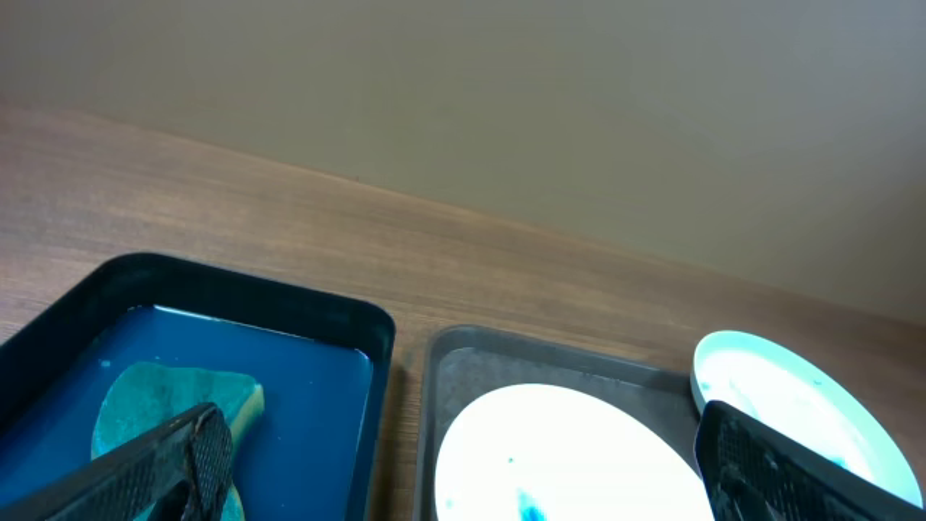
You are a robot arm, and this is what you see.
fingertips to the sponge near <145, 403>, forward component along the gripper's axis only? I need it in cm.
It's 10.3cm.
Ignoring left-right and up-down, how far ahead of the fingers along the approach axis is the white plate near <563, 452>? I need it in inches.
Something like 6.3in.
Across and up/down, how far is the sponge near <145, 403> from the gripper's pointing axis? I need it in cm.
It's 15.6cm left and 9.1cm down.
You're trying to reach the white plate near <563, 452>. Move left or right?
That's right.
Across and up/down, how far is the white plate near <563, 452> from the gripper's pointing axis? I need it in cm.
Move 6.8cm right and 18.6cm down.
